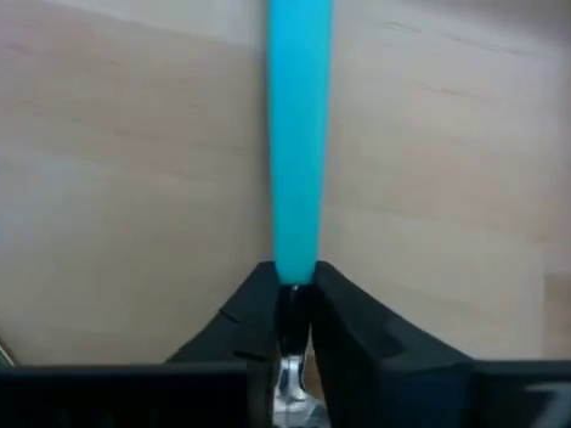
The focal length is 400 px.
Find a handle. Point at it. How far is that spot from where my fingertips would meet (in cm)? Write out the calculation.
Where the fingertips would meet: at (303, 285), depth ≈ 10.9 cm
Handle: at (299, 18), depth ≈ 8.0 cm
Forward = object depth − fingertip depth = 8.0 − 10.9 = -2.9 cm
Right of the fingertips ≈ -0.3 cm
Down from the fingertips ≈ -5.9 cm
Distance = √(forward² + right² + down²) = √((-2.9)² + (-0.3)² + (-5.9)²) = 6.6 cm
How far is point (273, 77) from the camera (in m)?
0.083
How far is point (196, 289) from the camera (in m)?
0.088
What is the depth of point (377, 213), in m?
0.100
